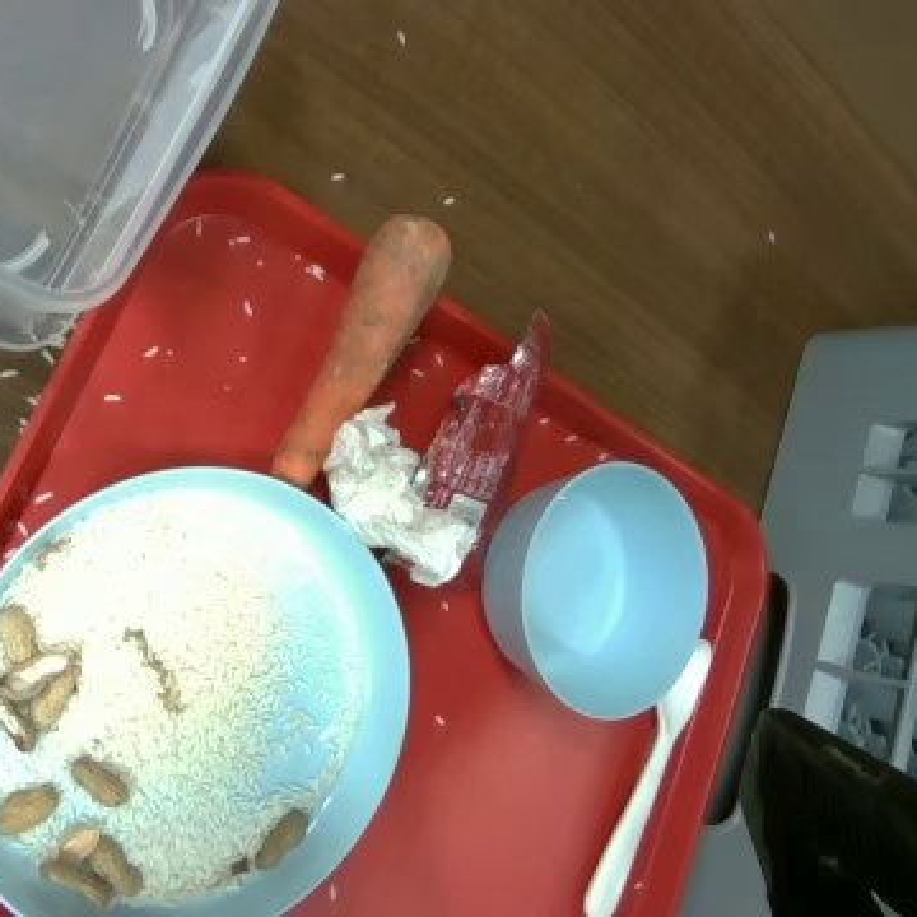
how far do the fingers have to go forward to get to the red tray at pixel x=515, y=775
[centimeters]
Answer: 22.8 centimeters
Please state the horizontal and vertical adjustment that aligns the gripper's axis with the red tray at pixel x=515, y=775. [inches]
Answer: right: 3.2 inches, down: 9.8 inches
